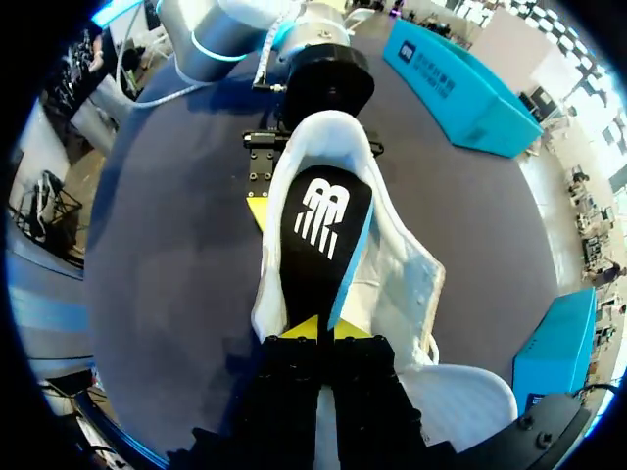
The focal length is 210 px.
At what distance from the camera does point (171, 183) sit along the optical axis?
0.197m

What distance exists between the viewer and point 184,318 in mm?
160

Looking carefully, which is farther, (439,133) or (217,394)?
(439,133)

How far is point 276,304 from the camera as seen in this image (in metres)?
0.108

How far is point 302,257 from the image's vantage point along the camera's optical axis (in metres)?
0.115

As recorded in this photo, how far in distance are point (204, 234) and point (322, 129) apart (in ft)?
0.524

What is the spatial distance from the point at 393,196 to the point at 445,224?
8.3 cm

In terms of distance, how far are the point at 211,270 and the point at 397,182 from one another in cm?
23.9

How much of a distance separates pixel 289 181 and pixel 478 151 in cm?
42.8

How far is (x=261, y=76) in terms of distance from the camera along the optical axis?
16.3cm

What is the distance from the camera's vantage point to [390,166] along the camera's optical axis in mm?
253

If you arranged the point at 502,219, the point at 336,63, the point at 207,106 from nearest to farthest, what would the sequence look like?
the point at 336,63 → the point at 207,106 → the point at 502,219

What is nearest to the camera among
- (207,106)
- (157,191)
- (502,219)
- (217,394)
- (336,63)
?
(336,63)

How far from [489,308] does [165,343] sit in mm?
410

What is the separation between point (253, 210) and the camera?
151mm

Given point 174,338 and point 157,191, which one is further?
point 157,191

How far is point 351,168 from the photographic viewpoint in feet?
0.419

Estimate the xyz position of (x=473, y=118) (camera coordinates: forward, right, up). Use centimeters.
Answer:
(23.4, 24.4, 20.4)

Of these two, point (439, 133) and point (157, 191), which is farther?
point (439, 133)

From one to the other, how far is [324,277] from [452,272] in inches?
7.65

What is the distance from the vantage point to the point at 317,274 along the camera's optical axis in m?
0.112

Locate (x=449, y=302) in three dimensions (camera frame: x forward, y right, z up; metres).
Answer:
(0.211, 0.148, -0.074)

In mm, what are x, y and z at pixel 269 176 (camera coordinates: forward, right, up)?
(155, -46, 51)
